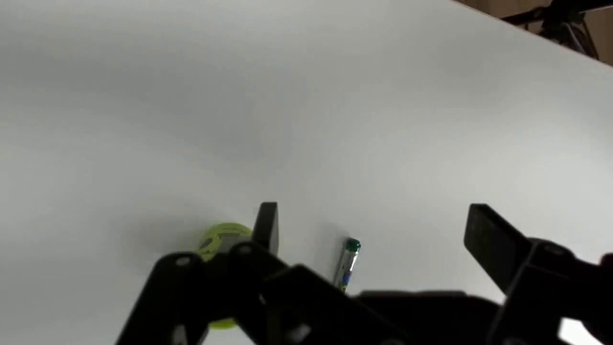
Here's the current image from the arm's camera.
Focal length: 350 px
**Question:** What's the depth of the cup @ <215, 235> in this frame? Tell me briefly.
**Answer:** About 423mm from the camera.

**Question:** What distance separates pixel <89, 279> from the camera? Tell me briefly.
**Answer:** Estimated at 458mm.

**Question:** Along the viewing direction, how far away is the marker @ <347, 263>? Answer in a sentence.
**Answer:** It's roughly 481mm from the lens.

